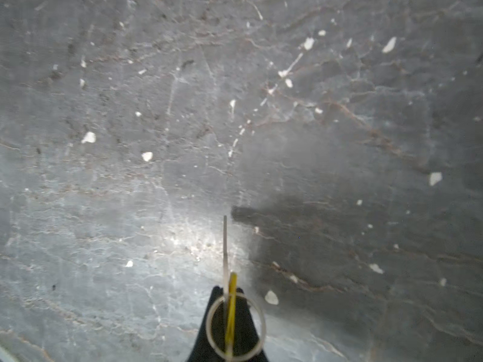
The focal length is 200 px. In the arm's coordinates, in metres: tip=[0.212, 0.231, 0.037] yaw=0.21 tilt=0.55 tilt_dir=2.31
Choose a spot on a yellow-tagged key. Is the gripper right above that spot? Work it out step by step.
Yellow-tagged key: pixel (225, 244)
Going straight down, the gripper lands at: (240, 271)
Gap right in the image ≈ -0.009 m
Gap up in the image ≈ 0.014 m
Image right, in the arm's axes = (cos(yaw), sin(yaw)) = (cos(0.21), sin(0.21)) = (0.978, 0.208)
Image up, in the arm's axes = (-sin(yaw), cos(yaw)) = (-0.208, 0.978)
Move = gap right × image right + gap up × image up = -0.009 × (0.978, 0.208) + 0.014 × (-0.208, 0.978) = (-0.012, 0.012) m
Goal = tip + move = (0.212, 0.231) + (-0.012, 0.012) = (0.200, 0.243) m
Length of the move = √((-0.012)² + 0.012²) = 0.017 m
Lined up (within 0.02 m)? 0.017 < 0.02, so yes
